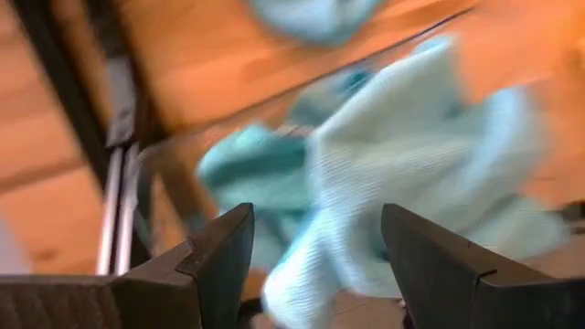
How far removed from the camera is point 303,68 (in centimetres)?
27.0

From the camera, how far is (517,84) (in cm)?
27.7

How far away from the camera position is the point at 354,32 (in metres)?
0.261

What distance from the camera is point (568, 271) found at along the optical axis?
30.8cm

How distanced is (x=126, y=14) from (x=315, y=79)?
6.93 inches

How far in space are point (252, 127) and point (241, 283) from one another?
0.123 m

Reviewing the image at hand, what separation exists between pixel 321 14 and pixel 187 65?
12.6 centimetres

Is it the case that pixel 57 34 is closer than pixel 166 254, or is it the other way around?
pixel 166 254

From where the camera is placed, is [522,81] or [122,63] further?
[522,81]

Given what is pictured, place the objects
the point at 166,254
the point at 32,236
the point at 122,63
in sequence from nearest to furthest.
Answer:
the point at 166,254, the point at 122,63, the point at 32,236

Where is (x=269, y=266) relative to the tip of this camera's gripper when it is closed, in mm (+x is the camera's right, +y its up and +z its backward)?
(-31, -61, -130)

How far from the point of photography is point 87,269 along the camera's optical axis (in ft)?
1.012

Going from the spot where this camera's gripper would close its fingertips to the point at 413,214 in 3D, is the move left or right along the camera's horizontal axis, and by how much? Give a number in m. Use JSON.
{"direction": "right", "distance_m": 0.028}

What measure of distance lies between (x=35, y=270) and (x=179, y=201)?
0.585 ft

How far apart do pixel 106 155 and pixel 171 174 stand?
0.186ft

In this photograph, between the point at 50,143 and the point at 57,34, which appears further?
the point at 50,143

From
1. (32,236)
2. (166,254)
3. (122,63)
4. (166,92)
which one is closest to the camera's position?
(166,254)

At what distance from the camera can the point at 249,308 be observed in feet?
0.928

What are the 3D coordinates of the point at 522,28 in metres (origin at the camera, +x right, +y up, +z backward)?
(0.206, 0.126, -0.265)

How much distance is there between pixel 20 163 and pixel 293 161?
0.273 metres

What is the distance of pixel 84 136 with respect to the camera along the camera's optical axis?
0.260 m

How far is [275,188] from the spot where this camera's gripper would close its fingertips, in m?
0.105

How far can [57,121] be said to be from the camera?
268 mm

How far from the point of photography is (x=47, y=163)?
0.281 m

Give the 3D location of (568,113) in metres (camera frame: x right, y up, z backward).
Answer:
(0.265, 0.052, -0.284)

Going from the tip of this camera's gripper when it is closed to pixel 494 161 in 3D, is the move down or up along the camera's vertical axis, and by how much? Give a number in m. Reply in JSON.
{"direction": "up", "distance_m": 0.023}

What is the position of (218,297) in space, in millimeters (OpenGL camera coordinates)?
(-18, -31, -69)
